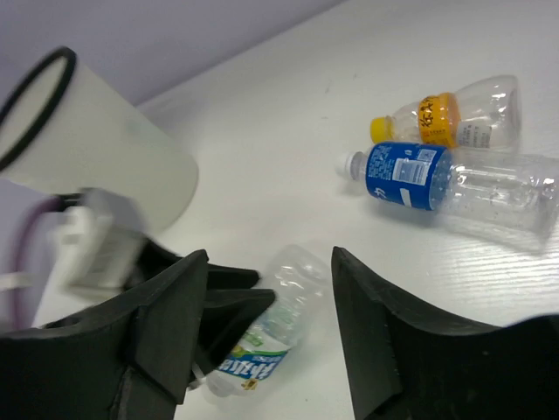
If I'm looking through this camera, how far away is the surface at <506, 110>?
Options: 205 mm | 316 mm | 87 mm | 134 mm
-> 316 mm
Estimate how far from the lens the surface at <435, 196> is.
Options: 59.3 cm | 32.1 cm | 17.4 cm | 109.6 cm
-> 32.1 cm
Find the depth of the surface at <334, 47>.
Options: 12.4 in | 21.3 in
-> 21.3 in
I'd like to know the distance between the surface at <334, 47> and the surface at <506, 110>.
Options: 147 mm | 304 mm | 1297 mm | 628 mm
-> 304 mm
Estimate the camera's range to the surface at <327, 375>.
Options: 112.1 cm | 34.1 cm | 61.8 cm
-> 34.1 cm
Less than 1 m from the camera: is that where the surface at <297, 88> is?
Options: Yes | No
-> Yes
